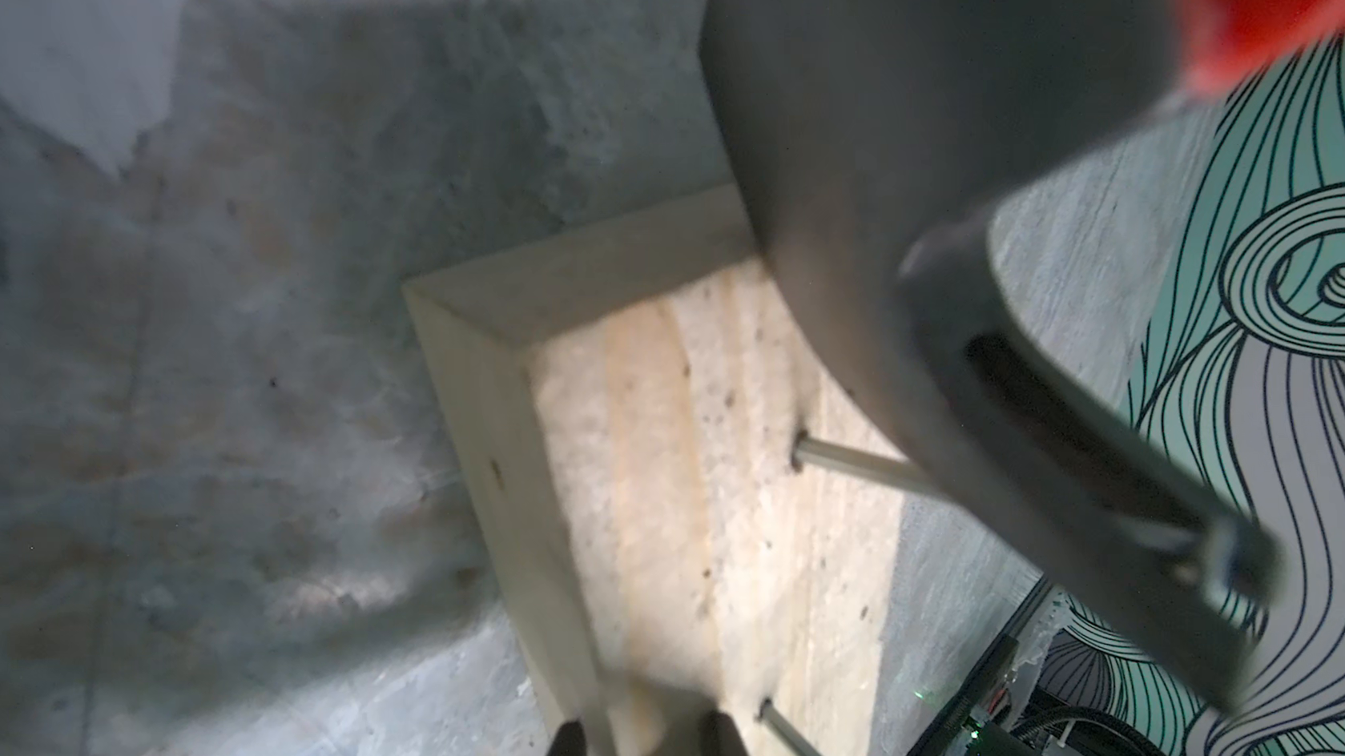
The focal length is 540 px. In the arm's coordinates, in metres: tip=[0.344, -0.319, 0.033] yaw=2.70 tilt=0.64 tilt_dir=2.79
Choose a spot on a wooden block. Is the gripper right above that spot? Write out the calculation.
Wooden block: at (630, 377)
Going straight down, the gripper lands at: (639, 735)
Error right in the image ≈ -0.008 m
Error up in the image ≈ 0.067 m
Image right, in the arm's axes = (cos(yaw), sin(yaw)) = (cos(2.70), sin(2.70)) = (-0.904, 0.427)
Image up, in the arm's axes = (-sin(yaw), cos(yaw)) = (-0.427, -0.904)
Move = error right · image right + error up · image up = -0.008 · (-0.904, 0.427) + 0.067 · (-0.427, -0.904) = (-0.021, -0.064) m
Goal = tip + move = (0.344, -0.319) + (-0.021, -0.064) = (0.323, -0.383) m
Length of the move = √((-0.021)² + (-0.064)²) = 0.067 m
Lined up (within 0.02 m)? 0.067 ≥ 0.02, so no
